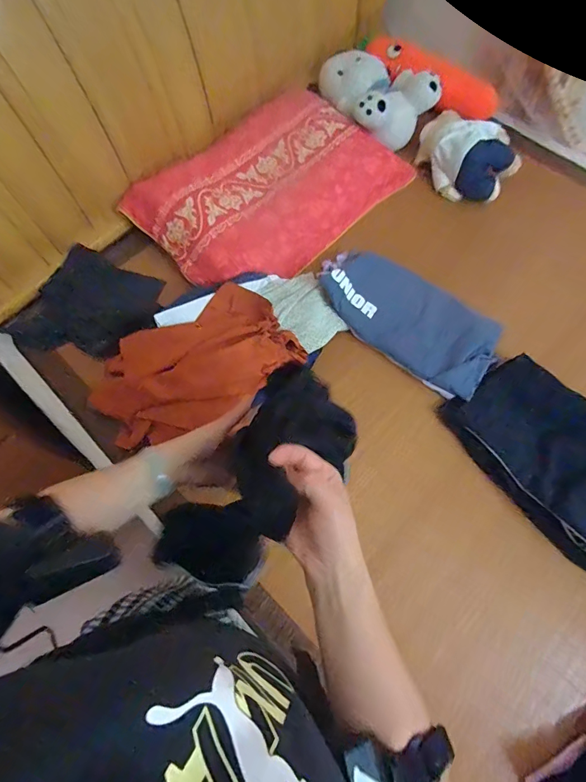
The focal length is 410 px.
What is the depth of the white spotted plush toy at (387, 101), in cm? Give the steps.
Edge pixels: (322, 65), (414, 133)
Actual span ≈ 30.6 cm
Span in pixels = √((414 - 322)² + (133 - 65)²) = 114 px
Depth = focal length × actual span / span in pixels = 410 × 30.6 / 114 = 110.1 cm
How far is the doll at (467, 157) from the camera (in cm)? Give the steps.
Edge pixels: (414, 159), (521, 159)
Actual span ≈ 27.6 cm
Span in pixels = 521 - 414 = 107 px
Depth = focal length × actual span / span in pixels = 410 × 27.6 / 107 = 105.8 cm
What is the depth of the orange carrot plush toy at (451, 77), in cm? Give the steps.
Edge pixels: (366, 45), (494, 115)
Actual span ≈ 41.2 cm
Span in pixels = √((494 - 366)² + (115 - 45)²) = 146 px
Depth = focal length × actual span / span in pixels = 410 × 41.2 / 146 = 115.7 cm
